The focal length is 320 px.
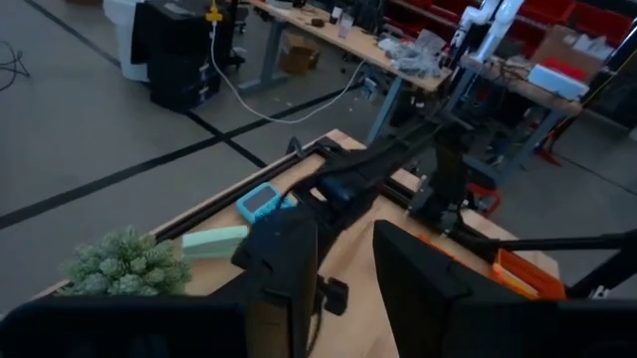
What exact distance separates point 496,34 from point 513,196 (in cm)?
157.8

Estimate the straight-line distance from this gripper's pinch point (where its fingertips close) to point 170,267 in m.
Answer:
0.373

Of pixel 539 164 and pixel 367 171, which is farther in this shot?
pixel 539 164

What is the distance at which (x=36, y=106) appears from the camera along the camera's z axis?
2016mm

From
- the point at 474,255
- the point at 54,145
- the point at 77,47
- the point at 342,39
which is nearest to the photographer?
the point at 474,255

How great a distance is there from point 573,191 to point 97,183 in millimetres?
4337

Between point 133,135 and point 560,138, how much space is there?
18.203 ft

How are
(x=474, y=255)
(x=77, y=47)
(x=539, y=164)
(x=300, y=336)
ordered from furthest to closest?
(x=539, y=164)
(x=77, y=47)
(x=474, y=255)
(x=300, y=336)

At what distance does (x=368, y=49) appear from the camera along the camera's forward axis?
245.4cm

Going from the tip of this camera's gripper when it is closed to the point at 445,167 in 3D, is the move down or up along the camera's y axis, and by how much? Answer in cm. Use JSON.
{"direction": "up", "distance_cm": 4.9}

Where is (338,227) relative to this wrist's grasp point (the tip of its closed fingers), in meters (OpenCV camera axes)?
(0.012, 0.035, 0.277)

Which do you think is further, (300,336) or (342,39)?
(342,39)

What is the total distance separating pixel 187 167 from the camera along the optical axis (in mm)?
1998

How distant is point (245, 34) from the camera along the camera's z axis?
4018mm

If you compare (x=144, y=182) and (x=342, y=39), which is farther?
(x=342, y=39)

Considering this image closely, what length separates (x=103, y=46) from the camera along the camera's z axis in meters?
2.851

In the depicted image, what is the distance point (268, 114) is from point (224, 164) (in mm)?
850

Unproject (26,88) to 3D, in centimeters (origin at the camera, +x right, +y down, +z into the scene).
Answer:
(-196.6, -62.8, 213.3)

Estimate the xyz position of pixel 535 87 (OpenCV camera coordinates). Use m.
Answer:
(1.391, -0.613, 2.060)

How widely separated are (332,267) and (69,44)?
327.5 cm

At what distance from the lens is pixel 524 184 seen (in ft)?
10.655

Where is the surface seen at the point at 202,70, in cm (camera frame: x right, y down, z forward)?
(-87.0, -82.5, 236.6)

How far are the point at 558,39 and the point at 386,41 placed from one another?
1.214 metres

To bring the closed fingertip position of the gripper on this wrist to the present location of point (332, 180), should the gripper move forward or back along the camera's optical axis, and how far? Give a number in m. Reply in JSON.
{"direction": "forward", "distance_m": 0.288}

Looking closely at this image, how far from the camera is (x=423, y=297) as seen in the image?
70 mm

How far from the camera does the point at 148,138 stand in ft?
6.870

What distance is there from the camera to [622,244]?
63.5cm
